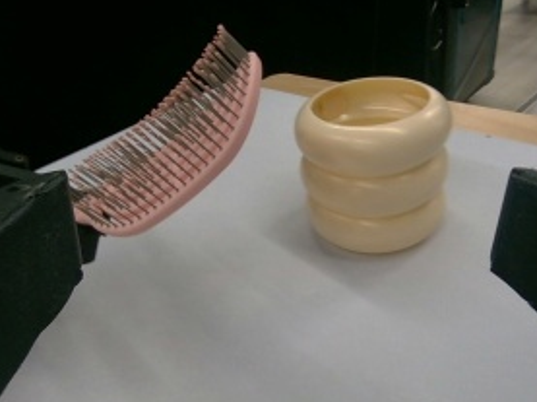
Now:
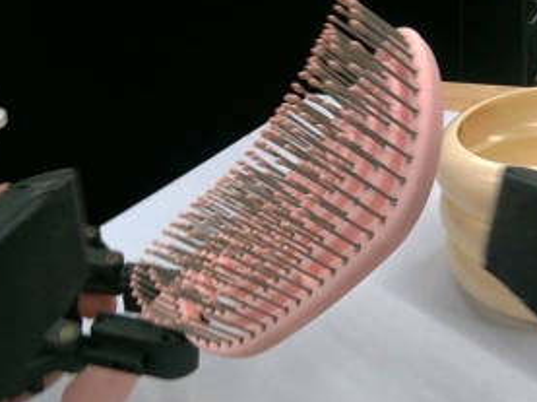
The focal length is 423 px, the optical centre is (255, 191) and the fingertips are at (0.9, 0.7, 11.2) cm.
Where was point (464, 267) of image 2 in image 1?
[316, 213]
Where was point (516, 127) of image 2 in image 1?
[361, 108]
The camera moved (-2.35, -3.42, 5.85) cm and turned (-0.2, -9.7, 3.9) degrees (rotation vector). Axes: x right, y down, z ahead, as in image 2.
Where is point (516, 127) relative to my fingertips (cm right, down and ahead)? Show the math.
Same point in image 1: (361, 108)
Lens distortion: small
Corrected for the turn = (361, 108) rotated by (0.2, 9.7, -3.9) degrees = (435, 92)
Shift in x = 435 - 516 = -81 px
Pixels from centre = 435 - 255 = 180 px
Depth = (focal length * move right - pixels from centre * move ahead) / shift = (423 * (-2.35) - 180 * 5.85) / (-81) = (-994.05 - 1053) / (-81) = -2047.05 / (-81) = 25.3 cm
Right of the camera: about 15.8 cm
Down from the camera: about -3.9 cm
Offset = (right, down, depth) - fingertips = (15.8, -3.9, 25.3) - (0.9, 0.7, 11.2) = (14.9, -4.6, 14.1) cm
Is that point where the fingertips would close? no
